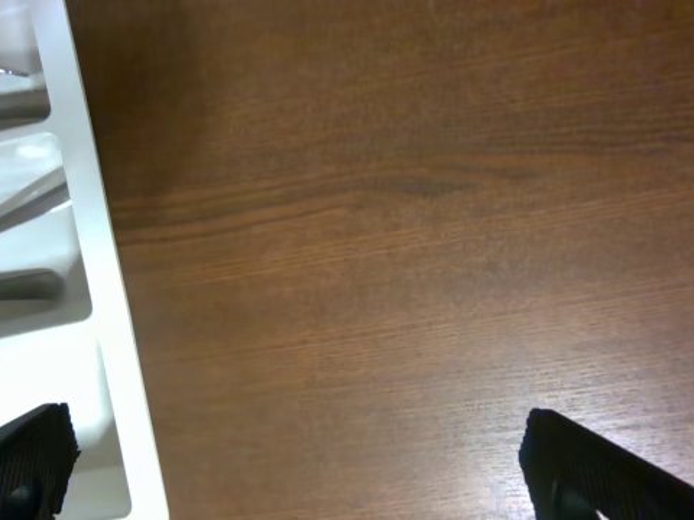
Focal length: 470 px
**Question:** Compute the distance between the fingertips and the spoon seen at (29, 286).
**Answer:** 253 millimetres

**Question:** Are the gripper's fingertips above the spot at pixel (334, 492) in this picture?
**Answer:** yes

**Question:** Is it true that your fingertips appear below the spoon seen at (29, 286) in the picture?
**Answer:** yes

